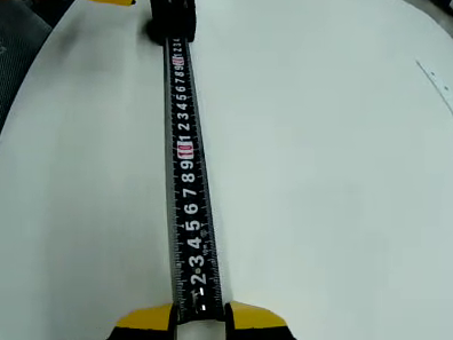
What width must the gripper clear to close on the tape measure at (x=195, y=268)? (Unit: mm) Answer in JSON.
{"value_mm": 24}
